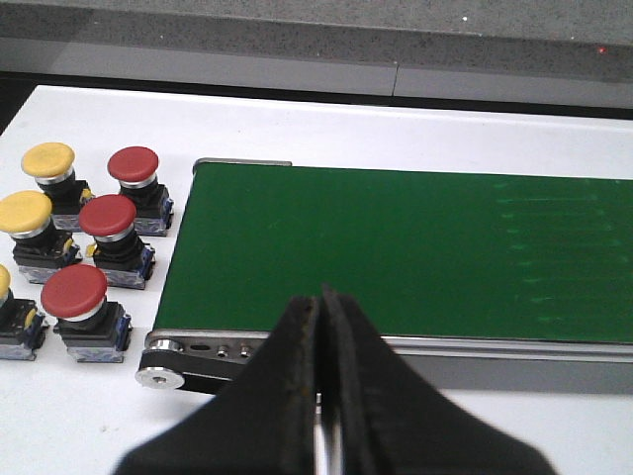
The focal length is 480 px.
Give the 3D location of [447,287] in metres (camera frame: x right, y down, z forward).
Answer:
(0.085, 0.047, 0.319)

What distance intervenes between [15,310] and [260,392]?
320 millimetres

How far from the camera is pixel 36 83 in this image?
0.57 m

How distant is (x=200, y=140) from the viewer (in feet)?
1.67

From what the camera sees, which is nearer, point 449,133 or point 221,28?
point 221,28

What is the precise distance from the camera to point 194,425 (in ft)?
0.20

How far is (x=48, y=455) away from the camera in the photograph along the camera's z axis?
303 mm

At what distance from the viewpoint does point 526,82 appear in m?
0.54

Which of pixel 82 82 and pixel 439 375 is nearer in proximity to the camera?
pixel 439 375

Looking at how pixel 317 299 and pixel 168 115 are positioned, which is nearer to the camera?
pixel 317 299

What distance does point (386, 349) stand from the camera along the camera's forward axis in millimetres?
85

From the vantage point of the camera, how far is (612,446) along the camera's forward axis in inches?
12.64

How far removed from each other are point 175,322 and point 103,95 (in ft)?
1.20

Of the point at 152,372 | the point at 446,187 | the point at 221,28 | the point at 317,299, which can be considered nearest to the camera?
the point at 317,299

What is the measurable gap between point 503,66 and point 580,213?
0.727 feet

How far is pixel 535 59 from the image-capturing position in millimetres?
517

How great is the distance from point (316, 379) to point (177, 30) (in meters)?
0.49

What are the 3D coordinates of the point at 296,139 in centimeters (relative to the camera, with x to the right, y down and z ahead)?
(-2.3, -8.2, 51.9)

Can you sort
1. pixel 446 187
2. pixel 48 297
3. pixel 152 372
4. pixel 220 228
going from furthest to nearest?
pixel 446 187 > pixel 220 228 > pixel 48 297 > pixel 152 372

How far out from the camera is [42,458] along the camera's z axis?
30.2 centimetres

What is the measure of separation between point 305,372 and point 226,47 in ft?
1.63

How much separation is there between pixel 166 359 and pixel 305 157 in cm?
27.4

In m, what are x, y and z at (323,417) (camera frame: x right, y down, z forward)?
(0.002, 0.049, 0.119)
